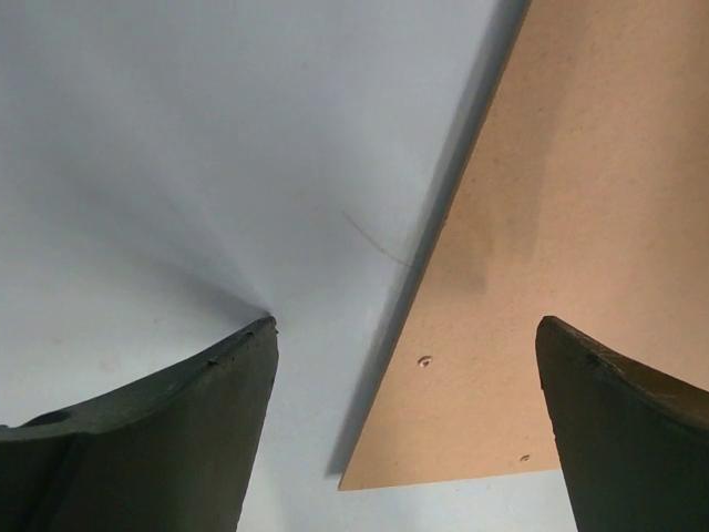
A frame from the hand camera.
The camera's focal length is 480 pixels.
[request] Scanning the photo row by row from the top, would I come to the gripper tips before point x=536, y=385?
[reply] yes
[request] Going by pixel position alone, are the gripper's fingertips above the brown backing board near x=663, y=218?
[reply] no
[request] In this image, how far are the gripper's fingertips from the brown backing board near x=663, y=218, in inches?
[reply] 3.9
